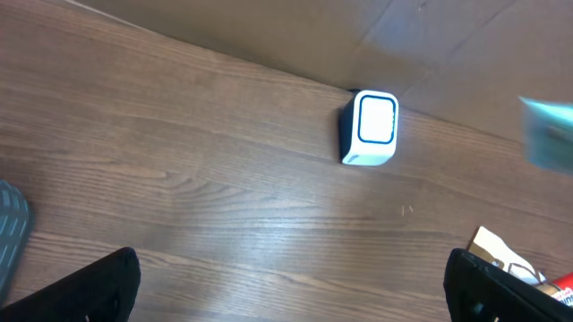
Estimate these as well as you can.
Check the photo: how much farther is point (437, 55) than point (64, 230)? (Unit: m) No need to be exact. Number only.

0.08

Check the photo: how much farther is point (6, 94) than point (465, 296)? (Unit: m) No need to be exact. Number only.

0.37

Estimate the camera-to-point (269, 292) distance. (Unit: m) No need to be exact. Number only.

0.46

